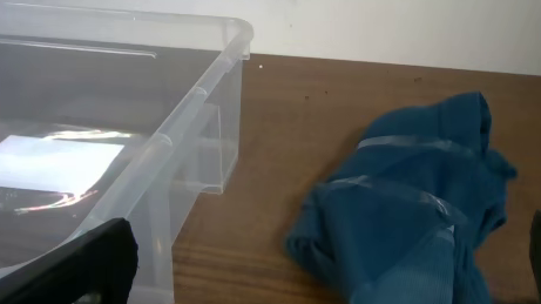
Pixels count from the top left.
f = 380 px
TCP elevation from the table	17.1cm.
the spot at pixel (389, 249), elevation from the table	5.0cm.
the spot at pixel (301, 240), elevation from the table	2.9cm.
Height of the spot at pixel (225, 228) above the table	0.0cm.
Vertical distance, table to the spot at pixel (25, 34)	10.7cm.
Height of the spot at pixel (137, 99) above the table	4.5cm.
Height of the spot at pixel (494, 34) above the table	6.0cm.
